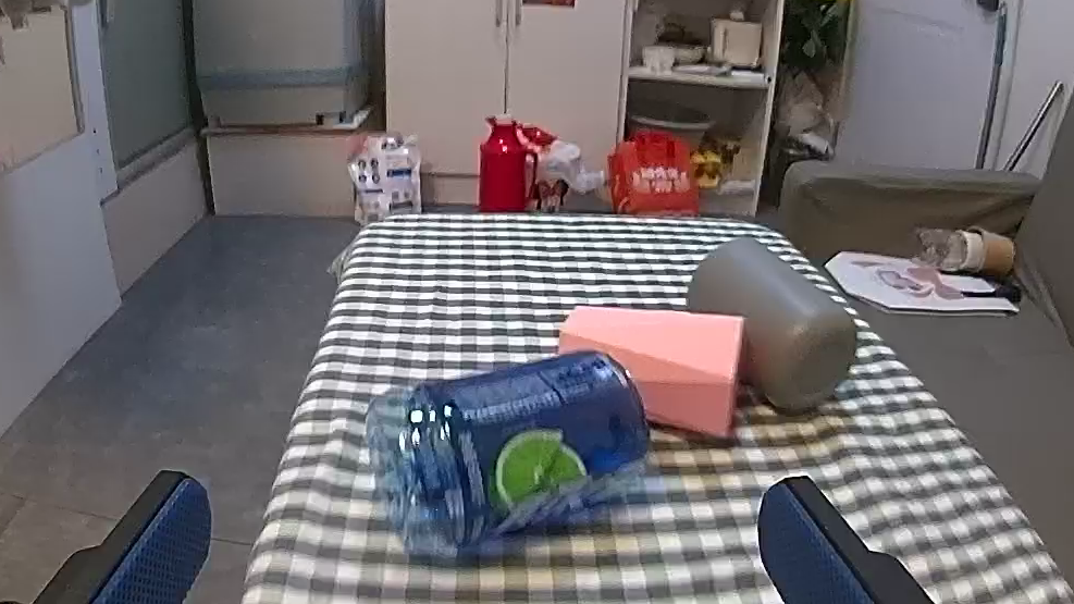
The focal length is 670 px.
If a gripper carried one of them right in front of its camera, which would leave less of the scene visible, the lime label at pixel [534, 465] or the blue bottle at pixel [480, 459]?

the blue bottle

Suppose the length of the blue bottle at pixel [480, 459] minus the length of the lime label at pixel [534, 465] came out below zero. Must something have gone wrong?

yes

